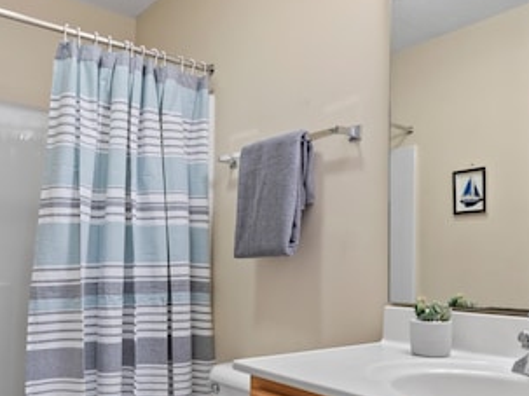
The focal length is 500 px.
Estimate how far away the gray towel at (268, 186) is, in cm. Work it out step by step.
Edges: (277, 135), (272, 257)
Actual span ≈ 38.1 cm
Span in the image = √((277 - 272)² + (257 - 135)²) = 122 px
Distance from the camera = focal length × actual span / span in the image = 500 × 38.1 / 122 = 156.1 cm
